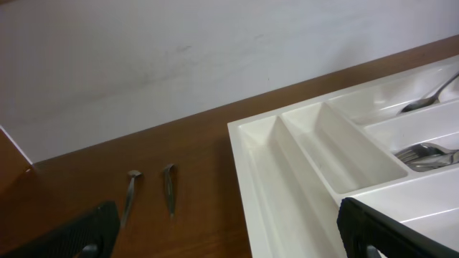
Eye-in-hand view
Is it accurate to tell a viewer of this photo that the fork at [424, 150] sits on the right side of the spoon at [134, 174]? yes
If the spoon at [134, 174] drifted to the left in the image, would it gain clearance from the fork at [424, 150]? yes
If a torch held at the camera lights two identical objects, which ends up lit more strongly, the fork at [424, 150] or the spoon at [134, 174]? the fork
Would it be correct to say the spoon at [134, 174] sits farther from the lens than the fork at [424, 150]? yes
